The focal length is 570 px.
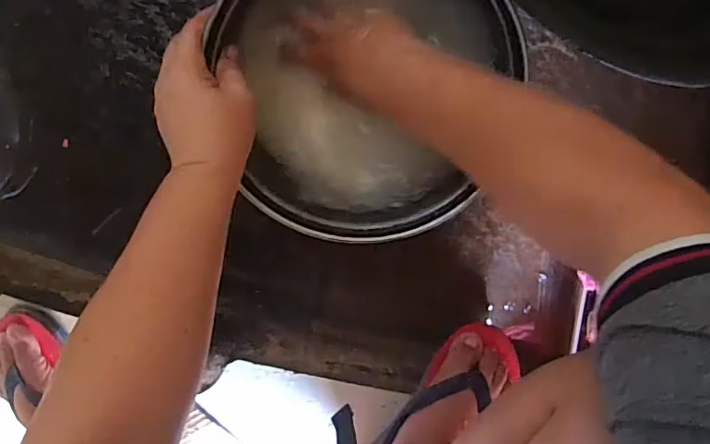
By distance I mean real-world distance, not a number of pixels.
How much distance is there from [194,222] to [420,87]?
0.16 metres

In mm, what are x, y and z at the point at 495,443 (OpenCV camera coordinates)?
(85, 131, 313)

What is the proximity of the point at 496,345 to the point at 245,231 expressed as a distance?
0.932 feet

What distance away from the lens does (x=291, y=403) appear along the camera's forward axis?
55.4cm

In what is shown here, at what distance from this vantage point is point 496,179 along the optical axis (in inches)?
12.30

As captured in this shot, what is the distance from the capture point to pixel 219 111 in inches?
13.89

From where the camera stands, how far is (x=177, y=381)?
28.3 cm

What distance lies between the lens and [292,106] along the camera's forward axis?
1.541 feet

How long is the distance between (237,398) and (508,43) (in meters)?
0.41

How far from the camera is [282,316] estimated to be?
594 millimetres

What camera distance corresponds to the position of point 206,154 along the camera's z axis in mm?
346

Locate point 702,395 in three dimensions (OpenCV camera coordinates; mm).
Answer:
(117, 58, 158)

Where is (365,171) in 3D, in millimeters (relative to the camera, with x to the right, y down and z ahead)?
(8, -41, 459)

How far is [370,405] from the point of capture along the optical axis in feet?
1.85

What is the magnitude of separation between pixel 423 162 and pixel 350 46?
0.363ft

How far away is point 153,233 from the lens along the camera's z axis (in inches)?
12.35
